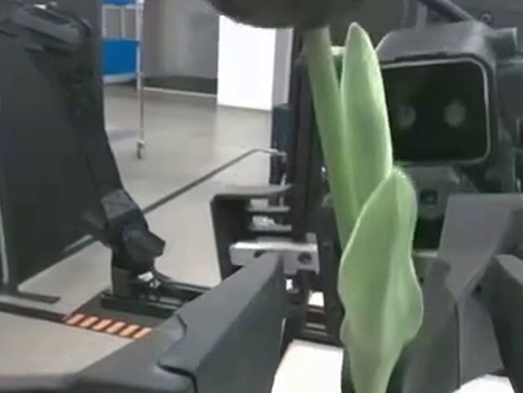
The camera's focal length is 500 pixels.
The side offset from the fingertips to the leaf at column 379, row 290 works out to 0.1 inches left.
